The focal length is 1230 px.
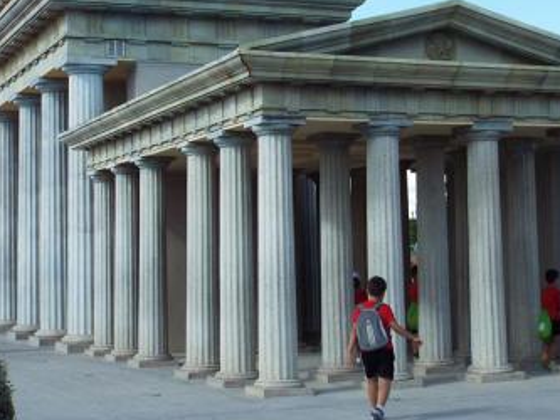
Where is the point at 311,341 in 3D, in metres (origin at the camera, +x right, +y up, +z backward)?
(0.83, -3.40, -31.84)

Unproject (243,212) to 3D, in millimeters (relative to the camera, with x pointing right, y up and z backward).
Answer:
(-631, -42, -20988)

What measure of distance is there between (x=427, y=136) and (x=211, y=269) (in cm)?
476

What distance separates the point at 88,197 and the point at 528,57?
13843 millimetres

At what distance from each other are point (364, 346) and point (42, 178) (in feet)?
64.5

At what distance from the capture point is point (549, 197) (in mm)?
25677

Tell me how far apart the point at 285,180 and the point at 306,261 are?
1403cm

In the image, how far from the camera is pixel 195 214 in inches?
897

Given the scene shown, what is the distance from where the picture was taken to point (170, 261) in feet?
97.6

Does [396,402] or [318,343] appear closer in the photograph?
[396,402]

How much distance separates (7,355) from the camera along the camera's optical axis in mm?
29599

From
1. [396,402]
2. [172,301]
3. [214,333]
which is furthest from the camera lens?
[172,301]

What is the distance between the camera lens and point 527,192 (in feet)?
77.1

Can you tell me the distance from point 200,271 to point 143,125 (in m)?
3.64

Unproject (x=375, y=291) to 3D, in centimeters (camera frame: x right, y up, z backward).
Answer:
(123, -105, -1582)

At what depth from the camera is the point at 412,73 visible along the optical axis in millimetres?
20294

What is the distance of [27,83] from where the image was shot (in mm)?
35649

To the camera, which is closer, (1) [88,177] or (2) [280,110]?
(2) [280,110]

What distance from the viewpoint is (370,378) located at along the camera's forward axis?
16.0 meters

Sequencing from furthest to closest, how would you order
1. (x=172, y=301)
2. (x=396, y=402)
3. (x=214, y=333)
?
(x=172, y=301) → (x=214, y=333) → (x=396, y=402)

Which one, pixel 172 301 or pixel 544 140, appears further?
pixel 172 301

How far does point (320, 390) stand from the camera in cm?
2023

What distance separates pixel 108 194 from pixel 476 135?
1067cm
